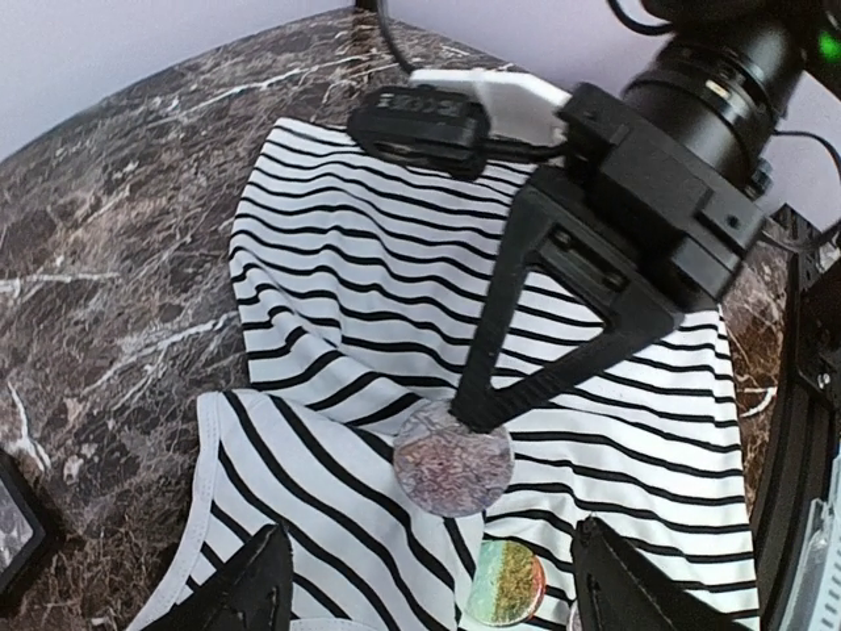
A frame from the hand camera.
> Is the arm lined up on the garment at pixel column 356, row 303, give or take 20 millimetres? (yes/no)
No
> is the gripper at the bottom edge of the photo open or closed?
it's open
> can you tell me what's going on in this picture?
a black robot arm is reaching down to a round pinkish disc on a black and white striped garment, which is lying on a dark marbled surface.
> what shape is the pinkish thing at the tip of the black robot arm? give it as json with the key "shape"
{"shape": "round"}
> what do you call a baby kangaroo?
a joey
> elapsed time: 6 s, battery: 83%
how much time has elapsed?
6 s
